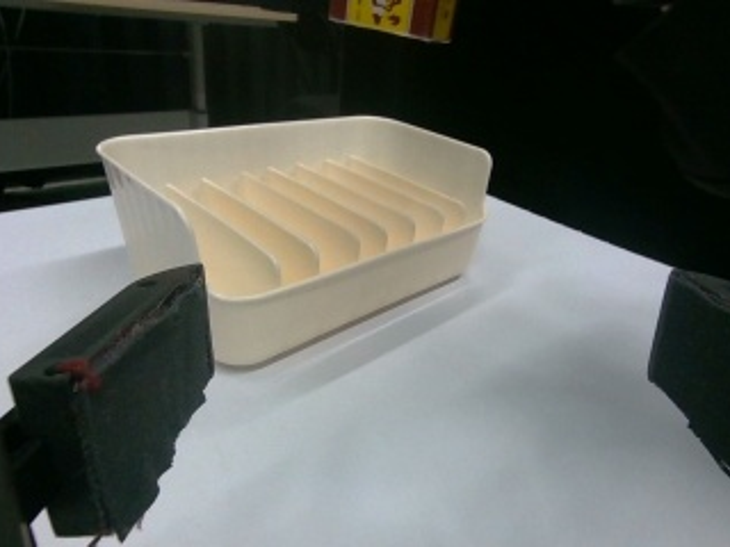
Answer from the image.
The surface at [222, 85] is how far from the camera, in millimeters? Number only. 2239
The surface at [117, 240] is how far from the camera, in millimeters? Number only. 382
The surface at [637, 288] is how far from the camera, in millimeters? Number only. 394
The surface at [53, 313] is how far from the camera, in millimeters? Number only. 297
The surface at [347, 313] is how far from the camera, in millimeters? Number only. 297
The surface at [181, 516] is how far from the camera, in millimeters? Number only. 193
